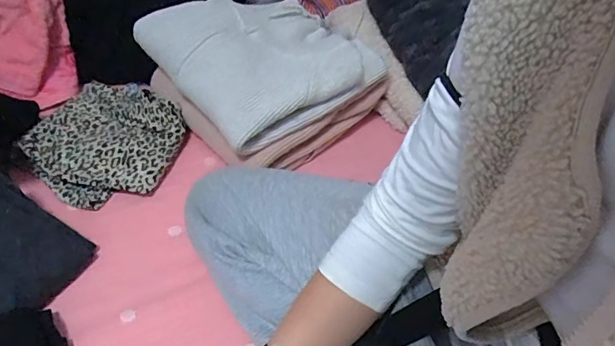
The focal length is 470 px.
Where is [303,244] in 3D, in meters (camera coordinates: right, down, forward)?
(-0.004, 0.075, 0.487)

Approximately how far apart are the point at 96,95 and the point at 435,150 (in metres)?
0.673

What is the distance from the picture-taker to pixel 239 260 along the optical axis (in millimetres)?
499

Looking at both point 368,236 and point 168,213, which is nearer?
point 368,236

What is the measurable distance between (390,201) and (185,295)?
12.74 inches

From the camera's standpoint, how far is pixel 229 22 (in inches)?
28.88

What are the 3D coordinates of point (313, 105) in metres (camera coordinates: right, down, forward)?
(0.008, -0.097, 0.677)

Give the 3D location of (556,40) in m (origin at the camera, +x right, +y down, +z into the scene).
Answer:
(0.124, -0.066, 0.240)

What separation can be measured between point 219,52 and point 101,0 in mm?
330

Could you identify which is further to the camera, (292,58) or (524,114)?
(292,58)

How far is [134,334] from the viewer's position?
547 millimetres

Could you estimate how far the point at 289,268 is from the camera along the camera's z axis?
48.4 centimetres

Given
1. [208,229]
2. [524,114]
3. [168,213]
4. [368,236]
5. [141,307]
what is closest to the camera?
[524,114]

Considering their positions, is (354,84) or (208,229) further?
(354,84)

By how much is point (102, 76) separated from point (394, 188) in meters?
0.841

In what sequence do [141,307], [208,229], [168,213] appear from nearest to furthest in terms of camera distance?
[208,229] → [141,307] → [168,213]

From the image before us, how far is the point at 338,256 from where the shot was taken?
0.419m

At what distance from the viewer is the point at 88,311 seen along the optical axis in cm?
56.3

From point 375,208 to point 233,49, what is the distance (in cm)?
40.5

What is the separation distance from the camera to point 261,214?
0.508 metres

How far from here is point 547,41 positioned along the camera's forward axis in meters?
0.244

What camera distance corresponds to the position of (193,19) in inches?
28.68

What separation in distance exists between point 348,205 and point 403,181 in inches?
5.59
